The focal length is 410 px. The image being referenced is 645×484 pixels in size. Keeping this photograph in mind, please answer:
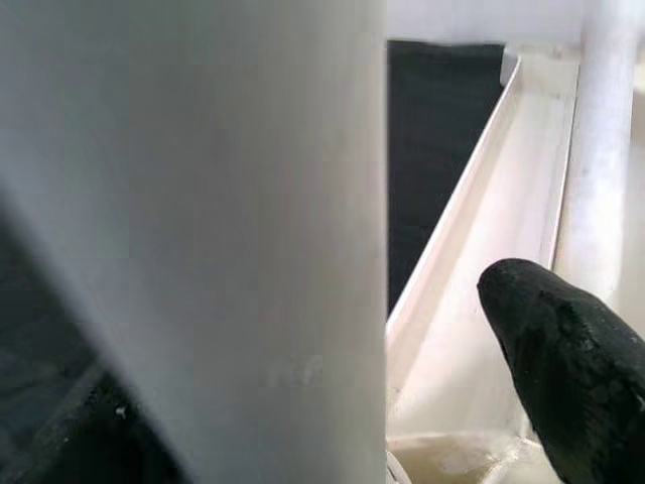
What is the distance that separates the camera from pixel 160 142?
3.42 inches

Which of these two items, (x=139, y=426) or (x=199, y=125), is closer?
(x=139, y=426)

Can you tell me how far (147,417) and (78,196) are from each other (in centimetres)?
5.5

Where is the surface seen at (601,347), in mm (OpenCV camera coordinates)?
(45, 18, 66)

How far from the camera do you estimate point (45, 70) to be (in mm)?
84

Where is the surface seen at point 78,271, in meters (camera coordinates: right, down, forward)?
(-0.066, 0.009, 0.108)

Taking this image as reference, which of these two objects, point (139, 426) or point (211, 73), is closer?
point (139, 426)

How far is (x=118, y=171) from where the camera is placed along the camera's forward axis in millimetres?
88

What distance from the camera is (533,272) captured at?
8.5 cm

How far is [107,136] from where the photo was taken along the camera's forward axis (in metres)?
0.087

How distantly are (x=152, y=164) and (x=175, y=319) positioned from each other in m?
0.033

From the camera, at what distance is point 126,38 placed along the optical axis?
83mm

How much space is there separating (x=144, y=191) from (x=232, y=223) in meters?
0.020

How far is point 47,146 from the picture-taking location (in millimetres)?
93

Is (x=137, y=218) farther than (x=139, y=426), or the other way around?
(x=137, y=218)

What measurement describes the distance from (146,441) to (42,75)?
0.248 ft

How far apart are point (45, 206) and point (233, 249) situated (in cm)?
5.5

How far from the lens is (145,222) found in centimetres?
8.8

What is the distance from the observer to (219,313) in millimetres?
89

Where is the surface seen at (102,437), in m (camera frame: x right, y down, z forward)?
(-0.033, 0.030, 0.060)
